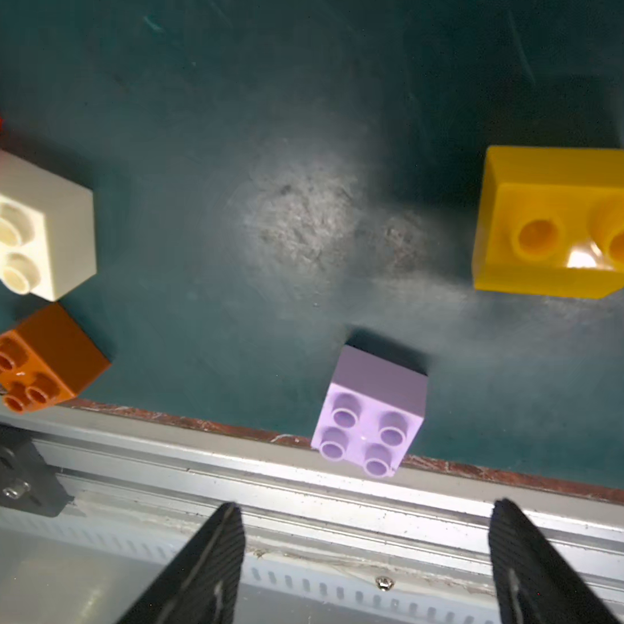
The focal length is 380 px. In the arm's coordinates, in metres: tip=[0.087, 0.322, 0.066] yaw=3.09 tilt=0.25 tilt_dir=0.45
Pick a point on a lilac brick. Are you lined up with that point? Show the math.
Lilac brick: at (372, 411)
Spot straight below the gripper: (381, 416)
Gap right in the image ≈ -0.003 m
Gap up in the image ≈ 0.002 m
Image right, in the arm's axes = (cos(yaw), sin(yaw)) = (cos(3.09), sin(3.09)) = (-0.999, 0.052)
Image up, in the arm's axes = (-sin(yaw), cos(yaw)) = (-0.052, -0.999)
Move = gap right · image right + gap up · image up = -0.003 · (-0.999, 0.052) + 0.002 · (-0.052, -0.999) = (0.003, -0.002) m
Goal = tip + move = (0.087, 0.322) + (0.003, -0.002) = (0.090, 0.320) m
Distance to move = √(0.003² + (-0.002)²) = 0.004 m
Lined up (within 0.02 m)? 0.004 < 0.02, so yes
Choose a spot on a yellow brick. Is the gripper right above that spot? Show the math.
Yellow brick: at (571, 222)
Spot straight below the gripper: (381, 416)
Gap right in the image ≈ 0.036 m
Gap up in the image ≈ 0.067 m
Image right, in the arm's axes = (cos(yaw), sin(yaw)) = (cos(3.09), sin(3.09)) = (-0.999, 0.052)
Image up, in the arm's axes = (-sin(yaw), cos(yaw)) = (-0.052, -0.999)
Move = gap right · image right + gap up · image up = 0.036 · (-0.999, 0.052) + 0.067 · (-0.052, -0.999) = (-0.039, -0.065) m
Goal = tip + move = (0.087, 0.322) + (-0.039, -0.065) = (0.048, 0.257) m
Distance to move = √((-0.039)² + (-0.065)²) = 0.076 m
Lined up (within 0.02 m)? 0.076 ≥ 0.02, so no
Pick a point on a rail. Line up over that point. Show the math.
Rail: at (571, 541)
Spot straight below the gripper: (381, 416)
Gap right in the image ≈ 0.085 m
Gap up in the image ≈ -0.083 m
Image right, in the arm's axes = (cos(yaw), sin(yaw)) = (cos(3.09), sin(3.09)) = (-0.999, 0.052)
Image up, in the arm's axes = (-sin(yaw), cos(yaw)) = (-0.052, -0.999)
Move = gap right · image right + gap up · image up = 0.085 · (-0.999, 0.052) + (-0.083) · (-0.052, -0.999) = (-0.081, 0.087) m
Goal = tip + move = (0.087, 0.322) + (-0.081, 0.087) = (0.006, 0.409) m
Distance to move = √((-0.081)² + 0.087²) = 0.119 m
Lined up before moving (within 0.02 m)? 0.119 ≥ 0.02, so no
